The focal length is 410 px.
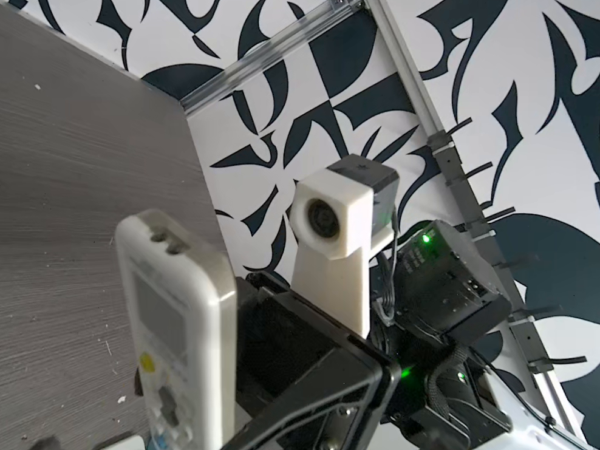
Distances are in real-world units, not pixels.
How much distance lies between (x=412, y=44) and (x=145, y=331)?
0.80 m

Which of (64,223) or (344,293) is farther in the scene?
(64,223)

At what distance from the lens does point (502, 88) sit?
2.506ft

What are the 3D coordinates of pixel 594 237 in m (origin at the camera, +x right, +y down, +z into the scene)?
(0.451, 0.019, 0.713)

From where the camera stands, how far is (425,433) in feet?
0.96

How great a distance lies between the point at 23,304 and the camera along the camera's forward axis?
370 millimetres

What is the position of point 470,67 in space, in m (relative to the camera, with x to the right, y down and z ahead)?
(0.294, -0.261, 0.780)

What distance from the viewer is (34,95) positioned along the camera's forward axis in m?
0.48

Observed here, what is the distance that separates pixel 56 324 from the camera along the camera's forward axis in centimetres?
39.6

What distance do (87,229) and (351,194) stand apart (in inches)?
16.56

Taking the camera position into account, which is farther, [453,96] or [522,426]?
[453,96]

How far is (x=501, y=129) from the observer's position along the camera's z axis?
0.76 meters

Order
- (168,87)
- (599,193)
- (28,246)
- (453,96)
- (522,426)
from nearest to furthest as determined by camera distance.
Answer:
(522,426), (28,246), (599,193), (453,96), (168,87)

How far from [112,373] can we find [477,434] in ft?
1.20

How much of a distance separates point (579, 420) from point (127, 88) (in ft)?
2.93

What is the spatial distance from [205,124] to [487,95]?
0.57 meters

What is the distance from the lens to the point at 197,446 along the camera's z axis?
149mm

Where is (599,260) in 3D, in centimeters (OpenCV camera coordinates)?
(45.5, 5.4, 70.9)

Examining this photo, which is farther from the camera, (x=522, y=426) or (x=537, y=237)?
(x=537, y=237)

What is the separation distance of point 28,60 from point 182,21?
30.2 centimetres

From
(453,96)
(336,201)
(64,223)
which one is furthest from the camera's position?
(453,96)

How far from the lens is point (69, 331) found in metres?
0.41

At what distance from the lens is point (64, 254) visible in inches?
17.21
